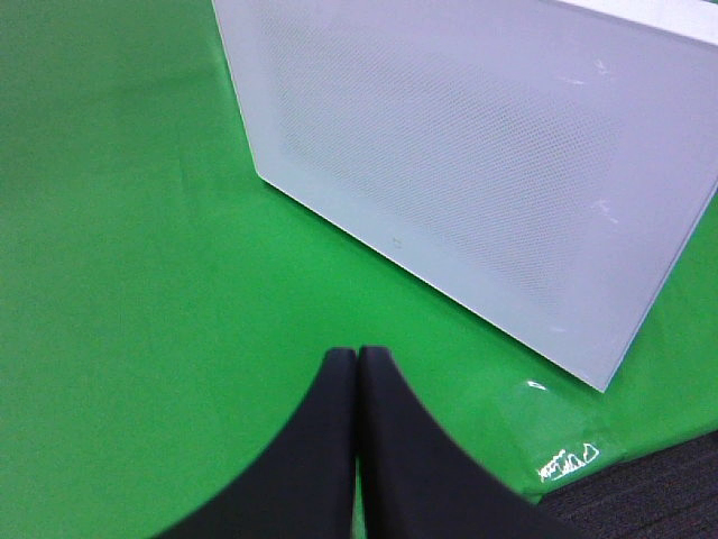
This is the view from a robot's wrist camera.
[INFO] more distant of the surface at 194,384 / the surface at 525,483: surface at 194,384
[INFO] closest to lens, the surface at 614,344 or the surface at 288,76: surface at 614,344
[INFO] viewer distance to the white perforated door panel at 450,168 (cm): 33
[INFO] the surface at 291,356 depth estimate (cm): 40
